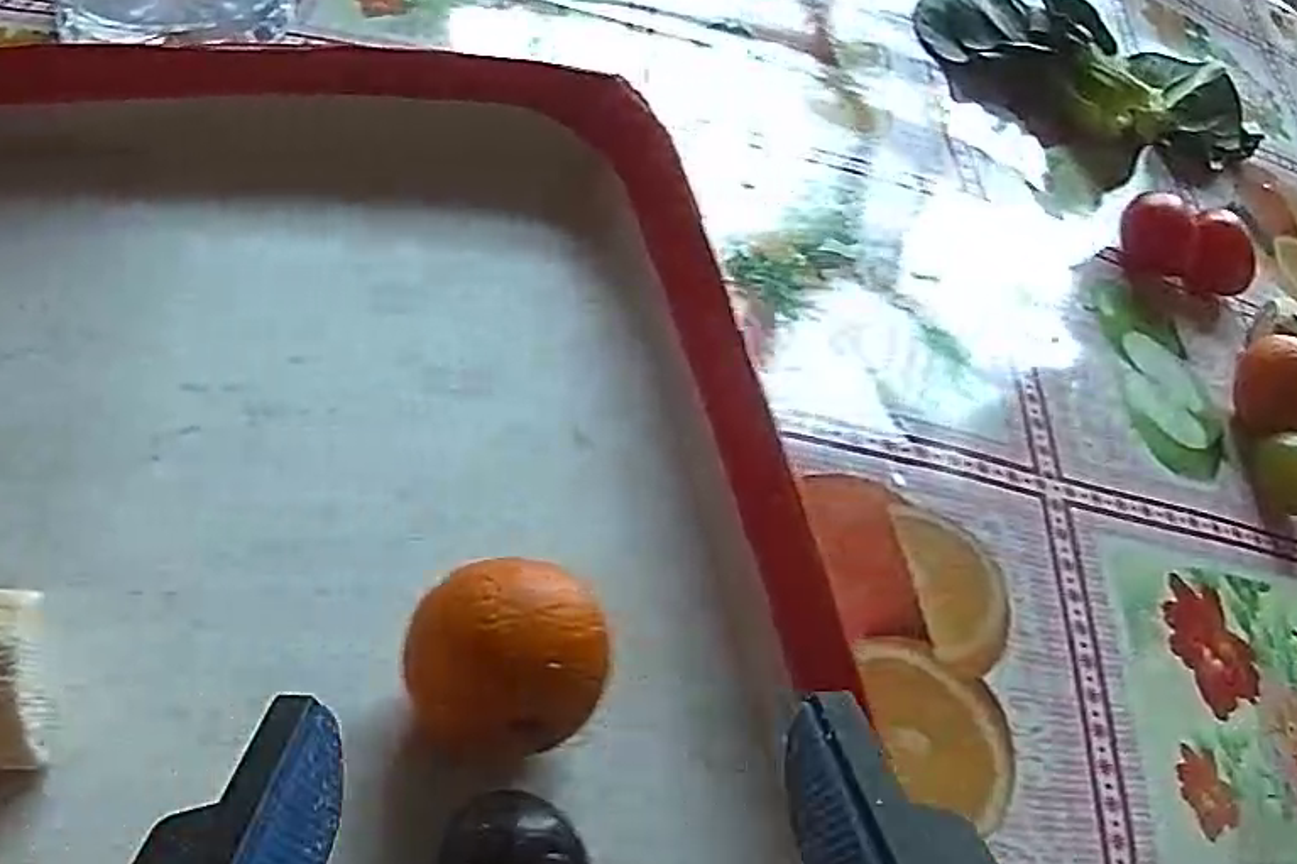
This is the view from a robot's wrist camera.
From this photo, how wide is the orange at (504, 639)?
=> 0.034 m
